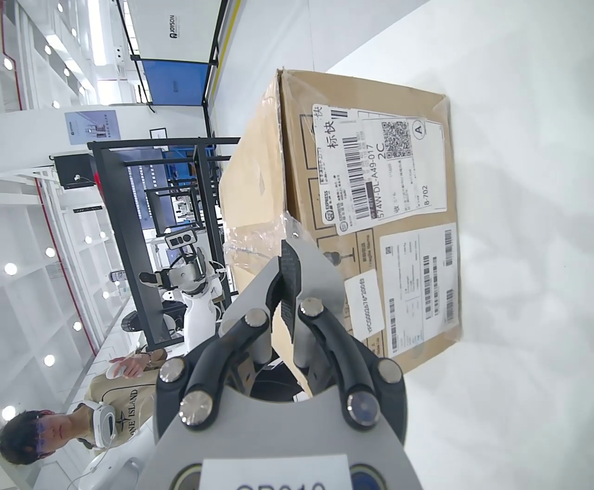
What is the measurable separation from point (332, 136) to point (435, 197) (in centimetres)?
10.9

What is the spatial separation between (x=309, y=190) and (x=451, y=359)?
0.240m

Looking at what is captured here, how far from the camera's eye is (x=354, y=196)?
6.27 inches

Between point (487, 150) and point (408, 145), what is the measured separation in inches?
2.44

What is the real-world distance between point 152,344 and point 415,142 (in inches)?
39.86

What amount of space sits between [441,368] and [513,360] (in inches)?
3.31

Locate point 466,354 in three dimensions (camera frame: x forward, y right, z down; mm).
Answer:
(213, 177, 113)

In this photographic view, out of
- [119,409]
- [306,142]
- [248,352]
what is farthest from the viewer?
[119,409]

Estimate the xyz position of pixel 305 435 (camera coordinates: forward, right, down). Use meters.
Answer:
(0.055, 0.004, 0.049)

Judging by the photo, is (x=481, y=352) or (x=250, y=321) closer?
(x=250, y=321)

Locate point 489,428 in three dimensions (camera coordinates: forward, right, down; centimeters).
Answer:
(19.7, 19.8, 18.3)

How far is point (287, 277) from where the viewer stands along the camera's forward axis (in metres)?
0.103

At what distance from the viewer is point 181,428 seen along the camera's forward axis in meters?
0.056

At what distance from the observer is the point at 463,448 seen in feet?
0.736

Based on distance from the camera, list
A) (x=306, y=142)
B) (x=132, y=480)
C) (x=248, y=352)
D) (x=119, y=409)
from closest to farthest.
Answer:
(x=248, y=352) < (x=306, y=142) < (x=132, y=480) < (x=119, y=409)

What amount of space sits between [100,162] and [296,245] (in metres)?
0.861

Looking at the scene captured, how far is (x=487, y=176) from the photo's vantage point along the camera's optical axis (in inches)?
6.70

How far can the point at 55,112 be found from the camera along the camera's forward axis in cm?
225.4

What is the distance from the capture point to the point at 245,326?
7.6 cm

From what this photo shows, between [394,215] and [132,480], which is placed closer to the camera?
[394,215]

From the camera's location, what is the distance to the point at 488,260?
0.181 m

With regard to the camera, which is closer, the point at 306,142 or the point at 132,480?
the point at 306,142

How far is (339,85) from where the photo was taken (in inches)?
5.84
